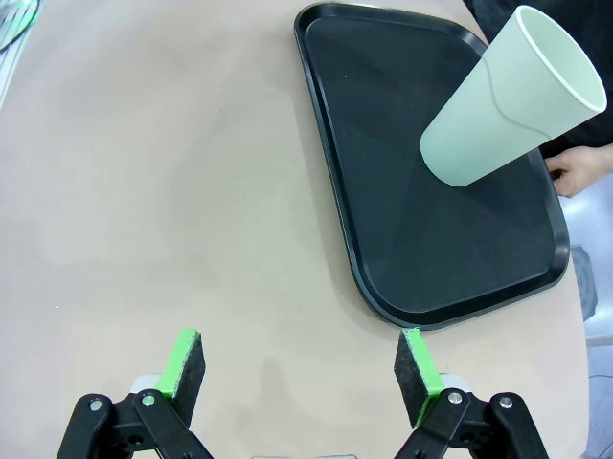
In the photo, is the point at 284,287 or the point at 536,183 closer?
the point at 284,287

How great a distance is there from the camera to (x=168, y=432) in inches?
2.75

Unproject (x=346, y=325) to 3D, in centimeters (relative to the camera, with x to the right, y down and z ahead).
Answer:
(2.9, 6.6, 25.3)

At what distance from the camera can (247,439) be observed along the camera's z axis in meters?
0.217

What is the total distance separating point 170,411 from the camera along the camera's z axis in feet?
0.254

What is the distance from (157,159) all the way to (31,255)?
0.444 ft

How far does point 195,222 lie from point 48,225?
129mm

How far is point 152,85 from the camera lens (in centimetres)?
27.3

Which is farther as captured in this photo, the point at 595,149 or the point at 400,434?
the point at 595,149

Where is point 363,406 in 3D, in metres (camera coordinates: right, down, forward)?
(0.042, 0.128, 0.239)

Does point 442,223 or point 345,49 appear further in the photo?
point 345,49

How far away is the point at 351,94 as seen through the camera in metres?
0.305

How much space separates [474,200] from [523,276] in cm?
9.1

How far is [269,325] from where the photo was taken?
0.796ft

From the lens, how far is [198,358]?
116mm

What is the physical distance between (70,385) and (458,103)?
363 mm

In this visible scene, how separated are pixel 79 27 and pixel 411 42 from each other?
38.6 centimetres

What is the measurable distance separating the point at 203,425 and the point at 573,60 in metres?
0.377

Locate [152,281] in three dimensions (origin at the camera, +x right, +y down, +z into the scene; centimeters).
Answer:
(-11.3, 3.2, 23.3)

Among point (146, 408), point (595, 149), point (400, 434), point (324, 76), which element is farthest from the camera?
point (595, 149)

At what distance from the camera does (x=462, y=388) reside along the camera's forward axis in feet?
0.293

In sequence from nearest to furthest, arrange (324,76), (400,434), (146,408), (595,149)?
(146,408), (400,434), (324,76), (595,149)

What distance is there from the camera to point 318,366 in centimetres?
24.1
